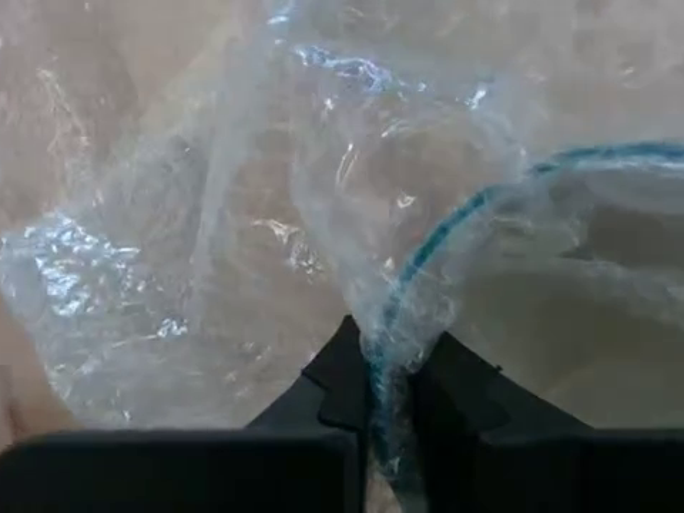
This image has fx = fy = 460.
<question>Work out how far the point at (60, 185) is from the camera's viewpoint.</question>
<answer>Looks like 8.0 in.</answer>
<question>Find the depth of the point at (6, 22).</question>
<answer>Around 8.3 in.</answer>
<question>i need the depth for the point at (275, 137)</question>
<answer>It's 7.3 in away.</answer>
